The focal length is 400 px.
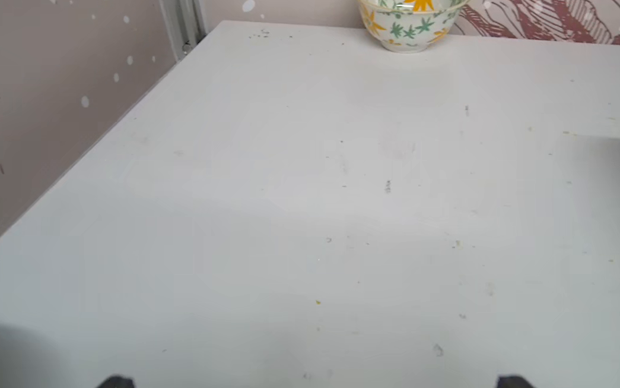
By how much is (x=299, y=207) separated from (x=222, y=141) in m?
0.10

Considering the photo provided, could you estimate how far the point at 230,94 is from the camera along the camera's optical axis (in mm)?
376

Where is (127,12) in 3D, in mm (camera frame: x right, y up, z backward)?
(-199, 187, -429)

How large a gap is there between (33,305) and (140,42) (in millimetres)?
321

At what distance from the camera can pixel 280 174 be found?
11.47 inches

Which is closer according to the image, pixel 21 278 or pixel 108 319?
pixel 108 319

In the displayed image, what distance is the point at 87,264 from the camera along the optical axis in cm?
24.4

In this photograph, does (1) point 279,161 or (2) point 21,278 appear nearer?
(2) point 21,278

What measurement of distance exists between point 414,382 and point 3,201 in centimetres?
33.6

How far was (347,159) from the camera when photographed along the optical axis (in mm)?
299

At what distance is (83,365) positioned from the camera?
0.20 metres

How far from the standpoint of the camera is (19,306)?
0.23 m

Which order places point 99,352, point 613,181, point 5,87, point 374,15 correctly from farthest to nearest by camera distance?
point 374,15 → point 5,87 → point 613,181 → point 99,352

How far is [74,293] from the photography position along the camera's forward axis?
23.0 cm

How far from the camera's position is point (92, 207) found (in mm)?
279

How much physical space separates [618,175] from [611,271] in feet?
0.28

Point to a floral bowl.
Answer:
[413,9]

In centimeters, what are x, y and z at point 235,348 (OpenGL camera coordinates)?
(-3.7, -7.0, -20.3)
